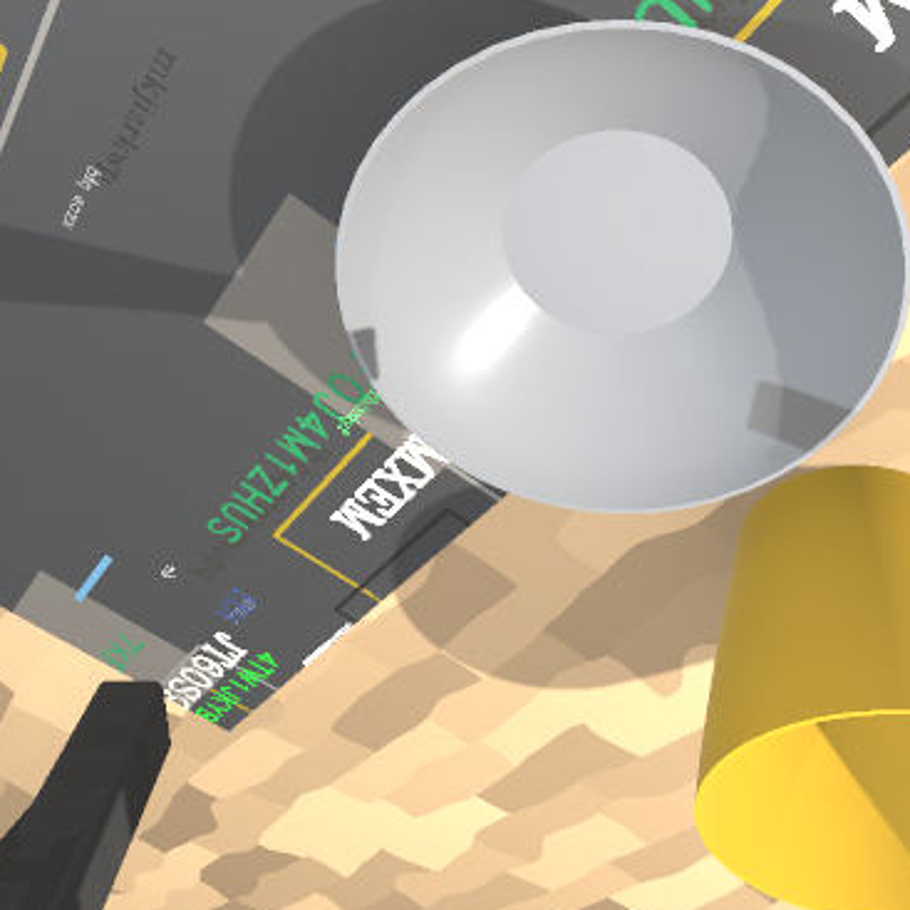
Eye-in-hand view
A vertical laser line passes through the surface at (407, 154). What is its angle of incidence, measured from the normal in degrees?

~50 degrees

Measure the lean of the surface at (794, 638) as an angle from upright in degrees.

~8 degrees

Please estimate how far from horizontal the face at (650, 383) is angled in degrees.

~40 degrees

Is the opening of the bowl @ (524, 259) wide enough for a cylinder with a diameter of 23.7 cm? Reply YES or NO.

NO

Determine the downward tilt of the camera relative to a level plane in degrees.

~48 degrees

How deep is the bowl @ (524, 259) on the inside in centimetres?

~3.3 cm

